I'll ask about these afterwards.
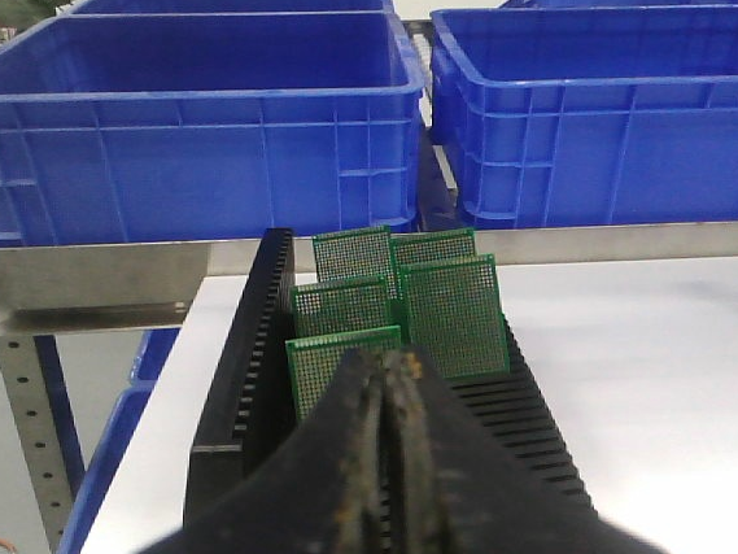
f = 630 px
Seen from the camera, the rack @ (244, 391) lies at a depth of 29.3 cm.
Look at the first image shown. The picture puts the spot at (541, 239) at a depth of 62.3 cm.
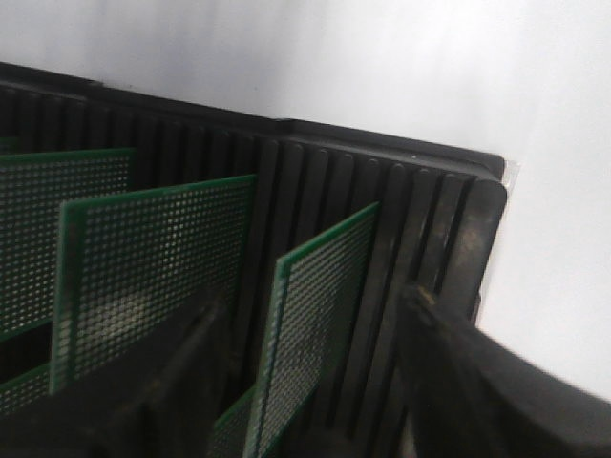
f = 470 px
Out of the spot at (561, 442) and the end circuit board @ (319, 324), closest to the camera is the spot at (561, 442).
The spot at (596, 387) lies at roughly 20.6 cm from the camera.
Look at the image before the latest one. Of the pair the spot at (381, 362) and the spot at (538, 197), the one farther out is the spot at (538, 197).
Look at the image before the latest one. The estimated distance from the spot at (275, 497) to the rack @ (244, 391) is 22.7 cm.
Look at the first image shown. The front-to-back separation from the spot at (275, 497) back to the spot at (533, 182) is 52.9 cm.
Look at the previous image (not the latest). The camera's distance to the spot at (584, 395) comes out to 43.9 cm.
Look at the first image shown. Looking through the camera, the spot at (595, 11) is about 80.6 cm away.
